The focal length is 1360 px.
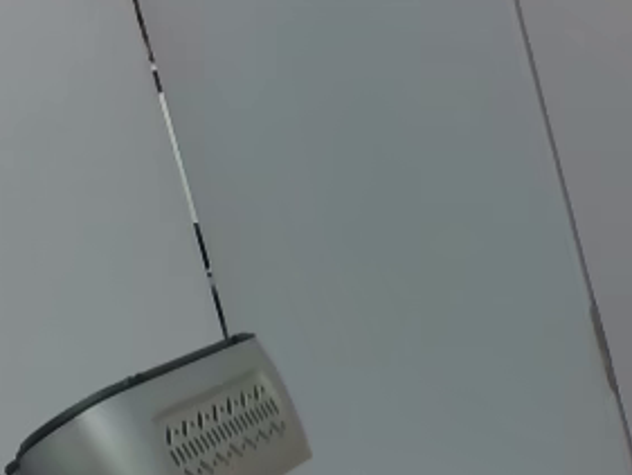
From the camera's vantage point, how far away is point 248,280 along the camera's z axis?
1.027m

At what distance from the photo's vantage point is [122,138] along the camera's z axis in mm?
1050

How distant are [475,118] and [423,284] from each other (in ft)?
0.397

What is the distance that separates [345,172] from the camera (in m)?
0.898

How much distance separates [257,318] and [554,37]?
38.7 centimetres

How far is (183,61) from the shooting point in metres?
1.038

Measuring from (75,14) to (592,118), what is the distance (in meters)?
0.478

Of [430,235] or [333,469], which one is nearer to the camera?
[430,235]

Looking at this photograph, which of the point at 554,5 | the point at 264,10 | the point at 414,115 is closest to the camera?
the point at 554,5

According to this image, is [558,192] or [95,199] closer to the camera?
[558,192]

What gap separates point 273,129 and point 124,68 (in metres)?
0.165

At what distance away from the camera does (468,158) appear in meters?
0.794

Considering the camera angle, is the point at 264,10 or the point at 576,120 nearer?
the point at 576,120

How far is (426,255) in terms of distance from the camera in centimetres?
84.6

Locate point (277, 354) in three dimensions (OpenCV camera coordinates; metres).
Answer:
(-0.029, 0.088, 1.016)

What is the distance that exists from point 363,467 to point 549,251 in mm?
268

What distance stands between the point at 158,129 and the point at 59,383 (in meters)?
0.216

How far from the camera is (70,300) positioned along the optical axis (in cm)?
100.7

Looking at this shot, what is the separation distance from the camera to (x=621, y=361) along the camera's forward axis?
0.727m

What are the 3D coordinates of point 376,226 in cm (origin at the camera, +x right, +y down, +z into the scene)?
(3.9, -0.7, 88.2)

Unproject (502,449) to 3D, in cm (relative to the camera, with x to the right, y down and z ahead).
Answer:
(11.3, 12.8, 82.2)

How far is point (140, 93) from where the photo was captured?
1.064 m

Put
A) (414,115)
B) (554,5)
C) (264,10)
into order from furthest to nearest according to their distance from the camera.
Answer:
(264,10), (414,115), (554,5)
